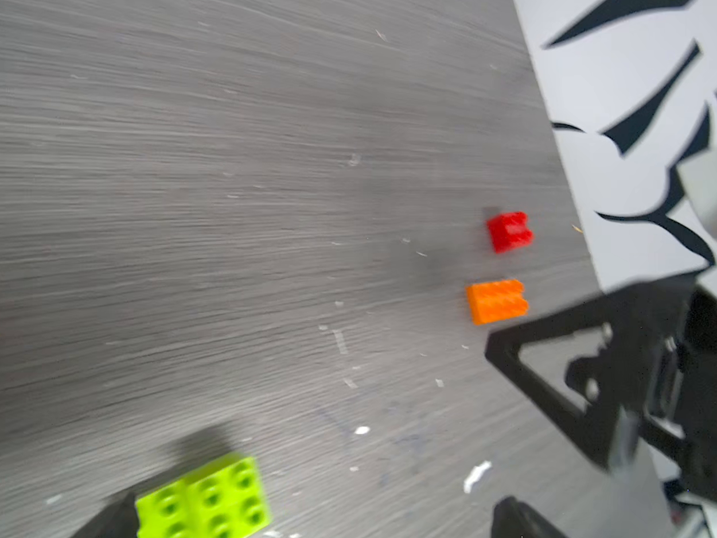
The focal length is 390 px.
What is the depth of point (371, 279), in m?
0.29
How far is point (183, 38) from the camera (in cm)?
25.3
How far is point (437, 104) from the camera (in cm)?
37.7
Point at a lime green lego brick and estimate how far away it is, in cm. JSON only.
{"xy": [228, 502], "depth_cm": 17.8}
